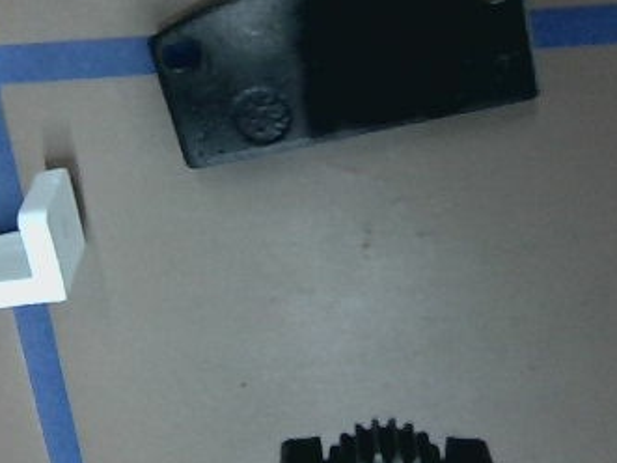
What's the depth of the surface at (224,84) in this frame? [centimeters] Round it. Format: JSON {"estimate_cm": 21}
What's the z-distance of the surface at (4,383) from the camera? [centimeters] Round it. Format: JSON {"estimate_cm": 26}
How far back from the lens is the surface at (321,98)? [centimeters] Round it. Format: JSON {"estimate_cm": 21}
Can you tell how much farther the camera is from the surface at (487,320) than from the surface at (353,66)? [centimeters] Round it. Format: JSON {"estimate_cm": 4}
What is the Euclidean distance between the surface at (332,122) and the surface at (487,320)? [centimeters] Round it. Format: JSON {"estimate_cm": 8}
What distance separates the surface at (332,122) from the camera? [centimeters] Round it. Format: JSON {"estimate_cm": 21}
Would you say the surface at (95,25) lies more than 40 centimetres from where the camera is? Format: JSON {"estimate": false}
